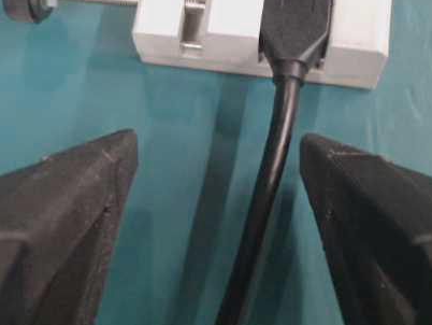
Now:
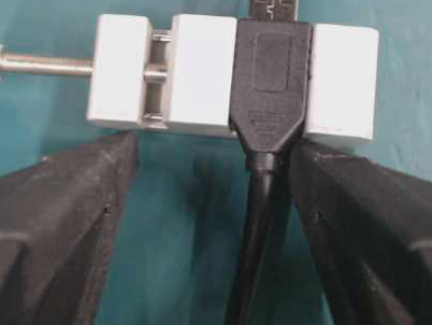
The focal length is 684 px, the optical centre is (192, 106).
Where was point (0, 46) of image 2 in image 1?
out of view
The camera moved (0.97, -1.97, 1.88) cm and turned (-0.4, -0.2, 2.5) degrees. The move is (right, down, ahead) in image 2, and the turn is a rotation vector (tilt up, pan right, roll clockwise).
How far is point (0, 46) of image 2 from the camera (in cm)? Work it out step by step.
Same point in image 1: out of view, so can't triangulate
Depth by eye ≈ 17.3 cm
